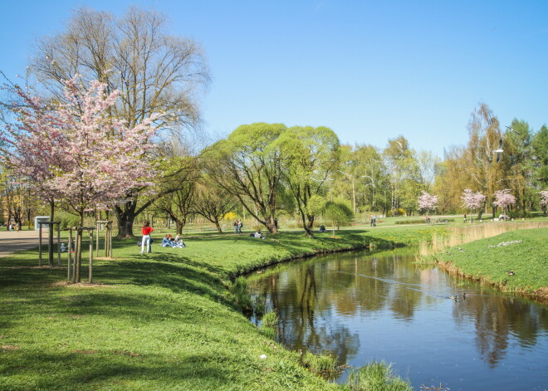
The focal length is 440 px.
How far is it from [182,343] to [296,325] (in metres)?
7.88

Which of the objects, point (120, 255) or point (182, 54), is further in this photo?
point (182, 54)

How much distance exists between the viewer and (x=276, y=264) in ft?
112

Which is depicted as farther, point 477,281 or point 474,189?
point 474,189

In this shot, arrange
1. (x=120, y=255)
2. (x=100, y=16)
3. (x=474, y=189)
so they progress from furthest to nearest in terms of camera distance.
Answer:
(x=474, y=189) > (x=100, y=16) > (x=120, y=255)

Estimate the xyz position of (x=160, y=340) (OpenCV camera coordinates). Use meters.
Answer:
(-2.20, 2.83, 8.60)

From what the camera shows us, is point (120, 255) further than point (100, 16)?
No

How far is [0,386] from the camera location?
5.68 m

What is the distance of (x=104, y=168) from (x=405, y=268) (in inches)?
871

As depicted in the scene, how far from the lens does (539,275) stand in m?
20.6

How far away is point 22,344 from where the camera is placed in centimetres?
729

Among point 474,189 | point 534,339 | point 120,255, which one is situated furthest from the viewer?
point 474,189

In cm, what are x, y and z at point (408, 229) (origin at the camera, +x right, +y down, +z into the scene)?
(1624, 412, 5356)

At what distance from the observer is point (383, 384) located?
9.61 metres

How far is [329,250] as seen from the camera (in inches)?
1702

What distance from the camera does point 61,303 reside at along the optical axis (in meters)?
10.5

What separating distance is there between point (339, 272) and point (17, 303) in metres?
21.4

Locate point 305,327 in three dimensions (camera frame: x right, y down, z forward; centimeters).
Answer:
(110, 467, 1566)

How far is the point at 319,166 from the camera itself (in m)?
44.5

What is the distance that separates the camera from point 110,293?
12281 millimetres

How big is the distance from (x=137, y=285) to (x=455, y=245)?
2931 centimetres

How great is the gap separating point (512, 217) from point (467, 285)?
48379mm

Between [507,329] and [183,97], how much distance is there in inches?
1160
